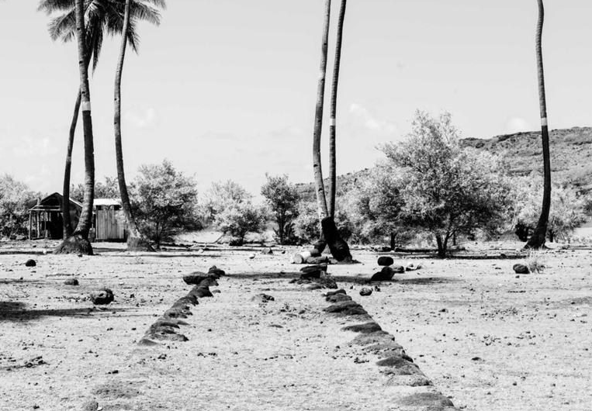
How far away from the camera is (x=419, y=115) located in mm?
30522

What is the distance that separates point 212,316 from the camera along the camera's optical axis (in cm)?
1250

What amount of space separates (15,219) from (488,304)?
1783 inches

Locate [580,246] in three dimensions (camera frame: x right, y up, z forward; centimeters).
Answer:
(1235, -180, 3743)

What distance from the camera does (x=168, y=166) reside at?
45.0 meters

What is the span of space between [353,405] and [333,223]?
785 inches

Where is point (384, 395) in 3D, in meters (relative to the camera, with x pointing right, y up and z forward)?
(0.73, -1.58, 7.11)

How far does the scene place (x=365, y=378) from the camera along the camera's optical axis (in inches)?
308

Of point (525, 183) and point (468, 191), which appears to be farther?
point (525, 183)

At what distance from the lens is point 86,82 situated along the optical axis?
29812 millimetres

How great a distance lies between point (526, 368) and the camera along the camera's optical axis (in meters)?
8.61

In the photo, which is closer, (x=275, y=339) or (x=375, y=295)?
(x=275, y=339)

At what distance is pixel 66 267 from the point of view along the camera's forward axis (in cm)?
2291

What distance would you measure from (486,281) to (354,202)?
2289 cm

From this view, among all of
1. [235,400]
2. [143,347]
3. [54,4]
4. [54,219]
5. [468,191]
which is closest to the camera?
[235,400]

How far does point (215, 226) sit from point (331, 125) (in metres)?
24.2

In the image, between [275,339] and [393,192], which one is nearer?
[275,339]

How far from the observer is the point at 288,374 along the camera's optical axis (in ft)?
26.4

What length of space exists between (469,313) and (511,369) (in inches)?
192

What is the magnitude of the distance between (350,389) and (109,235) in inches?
1770

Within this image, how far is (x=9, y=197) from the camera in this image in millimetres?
54564

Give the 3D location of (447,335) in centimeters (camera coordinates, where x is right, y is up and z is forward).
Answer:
(193, -166, 1093)

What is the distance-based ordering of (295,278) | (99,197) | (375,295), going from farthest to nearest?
(99,197)
(295,278)
(375,295)
